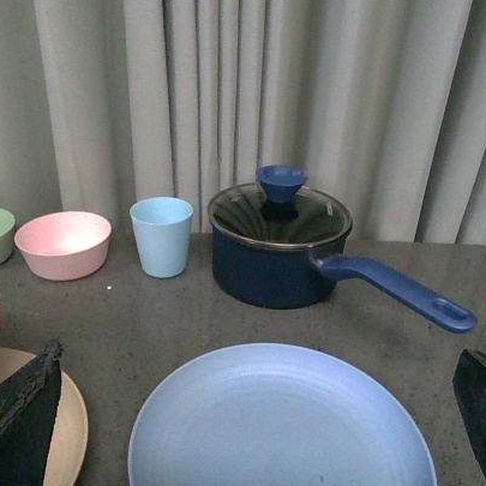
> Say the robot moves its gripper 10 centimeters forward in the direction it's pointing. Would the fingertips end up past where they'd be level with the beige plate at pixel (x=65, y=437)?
Nope
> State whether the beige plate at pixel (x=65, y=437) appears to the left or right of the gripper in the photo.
left
